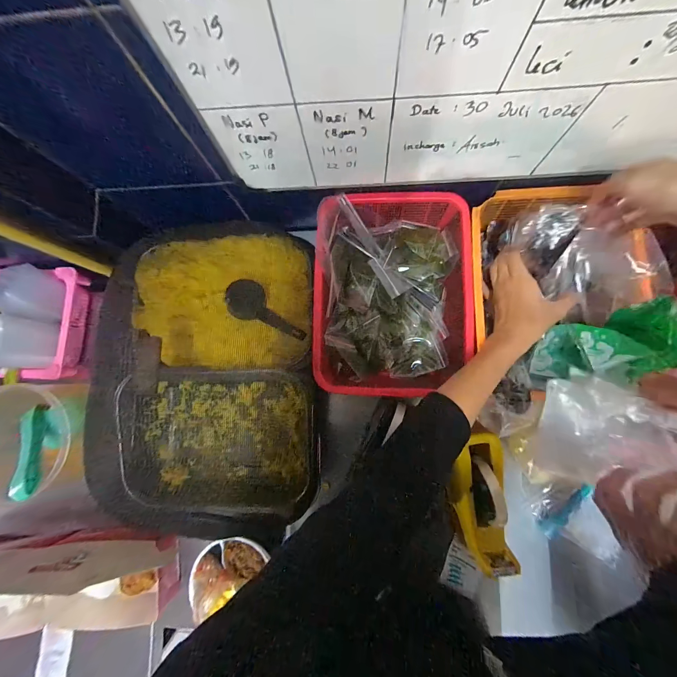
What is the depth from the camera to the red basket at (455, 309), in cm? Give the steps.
Edges: (393, 192), (393, 397)
Actual size parallel to the image plane ≈ 32.4 cm
Size in the image = 397 - 192 = 205 px
Focal length ≈ 290 px
Depth = focal length · actual size / size in the image = 290 · 32.4 / 205 = 45.8 cm
